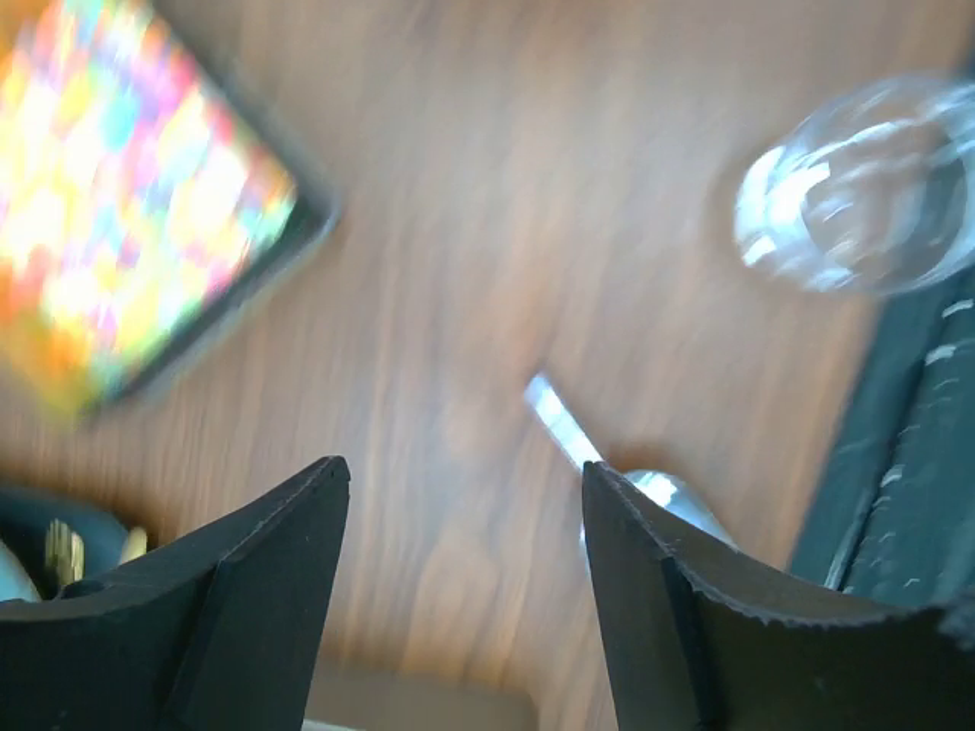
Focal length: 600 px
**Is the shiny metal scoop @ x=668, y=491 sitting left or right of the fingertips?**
Right.

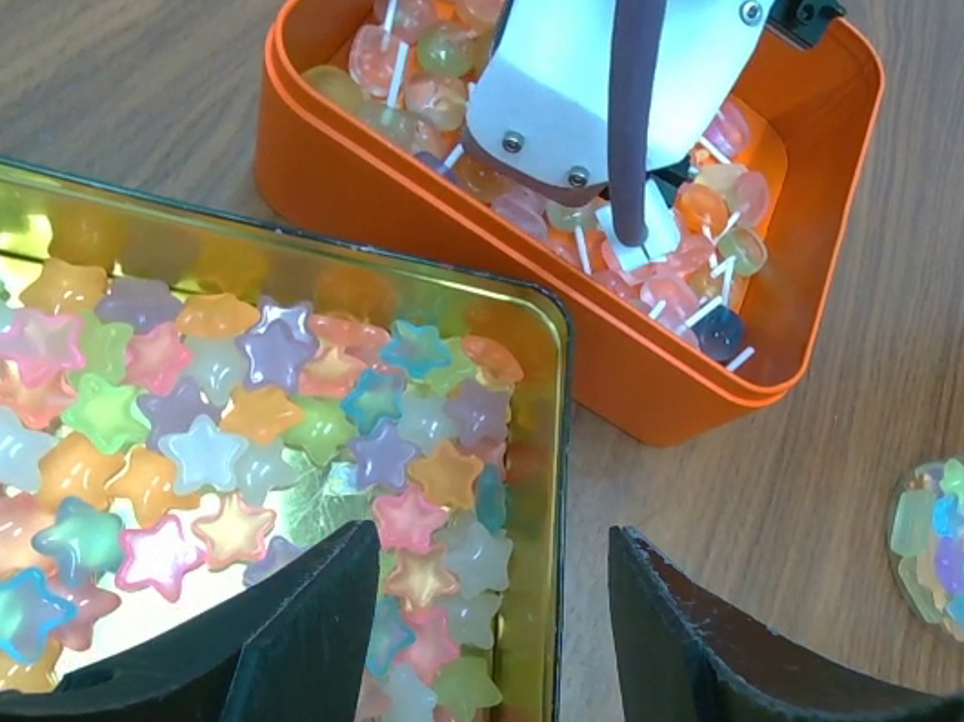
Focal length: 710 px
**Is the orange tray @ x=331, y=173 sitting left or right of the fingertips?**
Left.

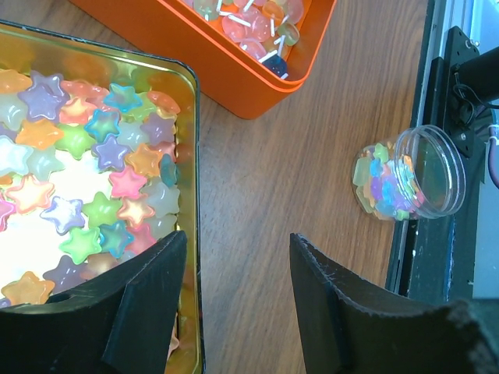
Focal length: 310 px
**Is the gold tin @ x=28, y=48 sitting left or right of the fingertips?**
Left.

